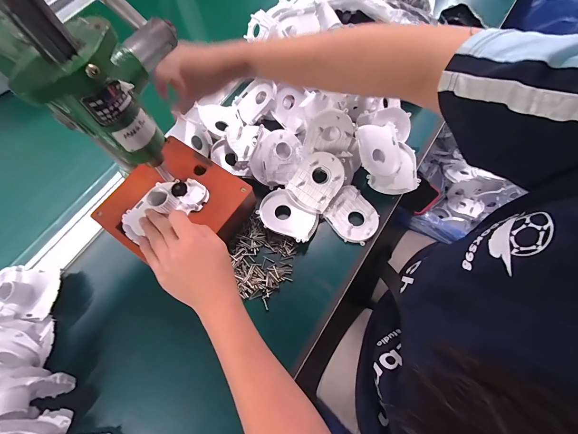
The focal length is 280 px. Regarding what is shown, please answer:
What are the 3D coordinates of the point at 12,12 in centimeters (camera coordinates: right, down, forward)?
(-14.9, -11.0, 14.8)

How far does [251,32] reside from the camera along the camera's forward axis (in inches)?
20.62

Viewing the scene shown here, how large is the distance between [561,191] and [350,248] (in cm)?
23.3

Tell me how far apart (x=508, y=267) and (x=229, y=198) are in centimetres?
28.9

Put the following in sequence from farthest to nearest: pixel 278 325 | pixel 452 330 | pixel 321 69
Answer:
1. pixel 278 325
2. pixel 321 69
3. pixel 452 330

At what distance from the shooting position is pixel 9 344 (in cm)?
30.7

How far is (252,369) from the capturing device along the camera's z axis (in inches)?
11.33

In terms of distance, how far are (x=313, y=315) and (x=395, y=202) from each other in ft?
0.665

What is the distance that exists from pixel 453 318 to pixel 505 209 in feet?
0.394

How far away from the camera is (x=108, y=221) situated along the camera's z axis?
34.4cm

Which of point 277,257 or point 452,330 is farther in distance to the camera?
point 277,257

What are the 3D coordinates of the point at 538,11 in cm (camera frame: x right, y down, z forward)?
(71.8, -59.1, 79.6)

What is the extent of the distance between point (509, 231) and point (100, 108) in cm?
31.7

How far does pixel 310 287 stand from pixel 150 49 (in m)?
0.317

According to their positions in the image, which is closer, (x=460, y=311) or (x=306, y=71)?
(x=460, y=311)

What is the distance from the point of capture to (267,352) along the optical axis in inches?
11.99

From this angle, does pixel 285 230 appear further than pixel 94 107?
Yes

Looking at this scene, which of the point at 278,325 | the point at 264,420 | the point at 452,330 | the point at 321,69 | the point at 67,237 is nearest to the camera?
the point at 452,330

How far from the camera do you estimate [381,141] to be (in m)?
0.418

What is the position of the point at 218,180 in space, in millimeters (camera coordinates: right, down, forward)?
(-92, -48, 361)

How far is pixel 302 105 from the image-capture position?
0.405 m

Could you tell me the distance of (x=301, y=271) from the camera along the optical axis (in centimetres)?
38.6

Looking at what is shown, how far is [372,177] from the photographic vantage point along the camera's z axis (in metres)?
0.403
